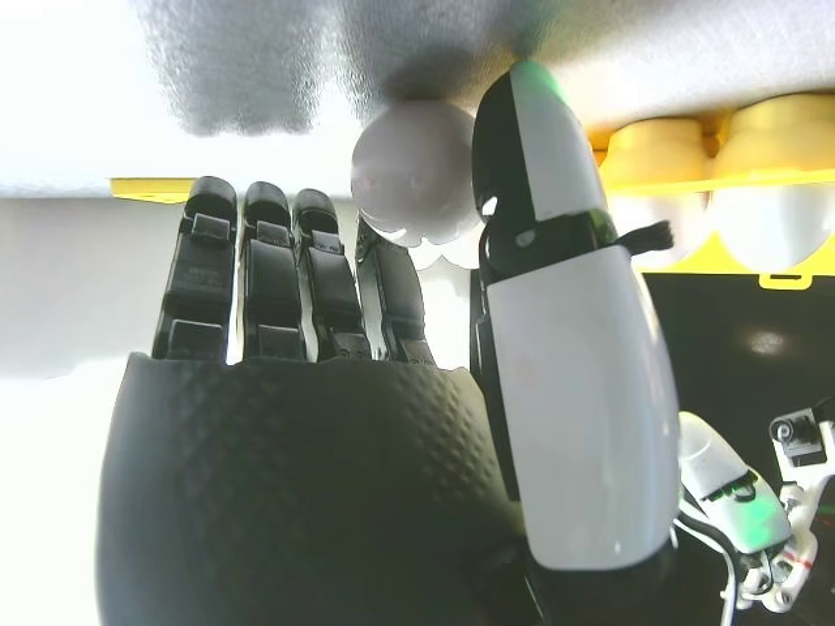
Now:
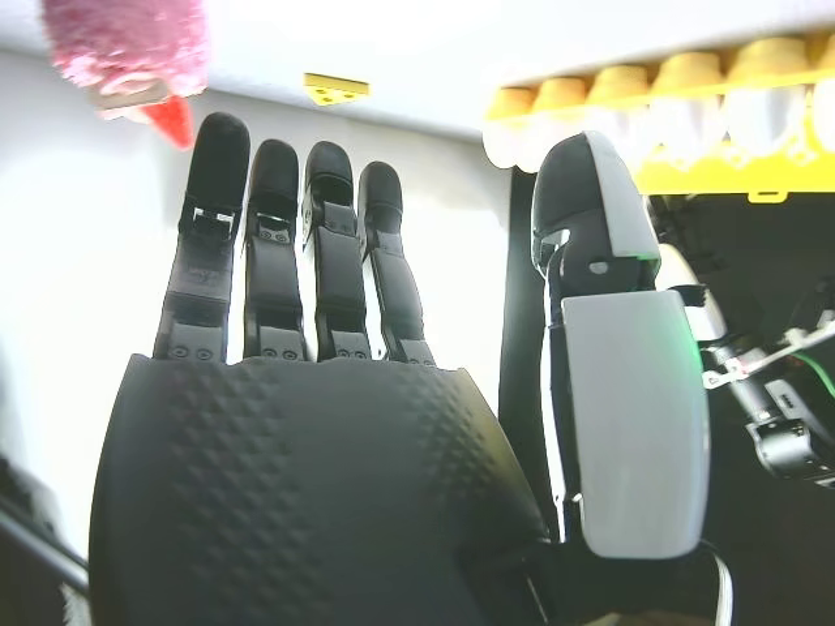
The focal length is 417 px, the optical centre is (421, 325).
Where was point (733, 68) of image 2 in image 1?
[722, 150]
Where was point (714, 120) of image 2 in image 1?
[697, 225]
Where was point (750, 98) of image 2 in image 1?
[756, 198]
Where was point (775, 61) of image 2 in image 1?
[796, 140]
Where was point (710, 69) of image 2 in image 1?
[686, 149]
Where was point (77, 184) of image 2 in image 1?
out of view
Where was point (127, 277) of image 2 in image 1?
out of view
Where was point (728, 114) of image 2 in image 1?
[720, 217]
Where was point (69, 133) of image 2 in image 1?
out of view
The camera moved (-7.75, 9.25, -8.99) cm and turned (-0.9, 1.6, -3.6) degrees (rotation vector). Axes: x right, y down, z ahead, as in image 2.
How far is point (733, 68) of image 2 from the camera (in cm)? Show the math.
Match in image 1: (722, 150)
Lens distortion: too large to triangulate
Estimated depth ≈ 22.8 cm
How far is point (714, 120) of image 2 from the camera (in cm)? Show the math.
Match in image 1: (697, 225)
Lens distortion: too large to triangulate
Estimated depth ≈ 24.7 cm
